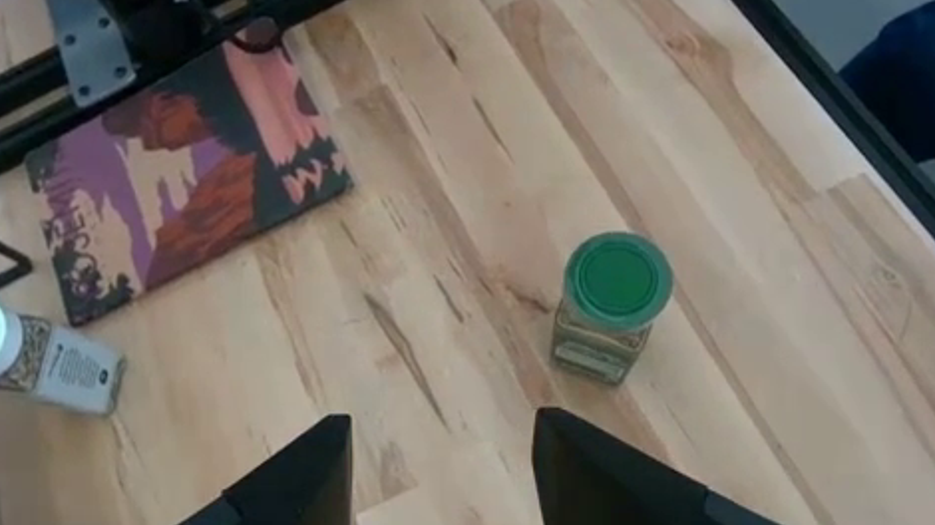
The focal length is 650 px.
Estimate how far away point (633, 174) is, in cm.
40.1
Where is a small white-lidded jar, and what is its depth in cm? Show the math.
Pixel: (0, 350)
Edge pixels: (18, 392), (36, 317)
Apparent size = sqrt((36 - 18)^2 + (392 - 317)^2) = 77 px
Physical size ≈ 4.2 cm
Depth = focal length * physical size / apparent size = 650 * 4.2 / 77 = 35.5 cm
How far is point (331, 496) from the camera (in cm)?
8.3
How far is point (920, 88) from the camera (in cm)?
60.7
